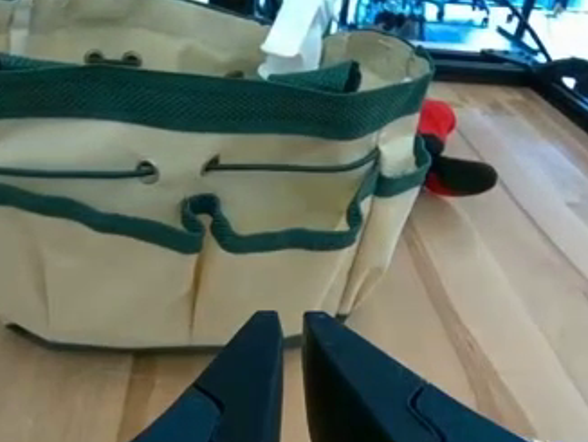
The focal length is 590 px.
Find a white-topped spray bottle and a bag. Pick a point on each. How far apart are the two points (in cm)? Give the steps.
White-topped spray bottle: pixel (311, 4), depth ≈ 22.6 cm
Bag: pixel (183, 192), depth ≈ 21.4 cm
Gap in the image plane ≈ 8.8 cm
Depth gap = 22.6 − 21.4 = 1.2 cm
Total distance = √(gap in the image plane² + depth gap²) = √(8.8² + 1.2²) = 8.9 cm
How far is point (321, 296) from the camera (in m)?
0.251
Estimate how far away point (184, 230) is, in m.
0.223
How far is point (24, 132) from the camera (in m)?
0.201
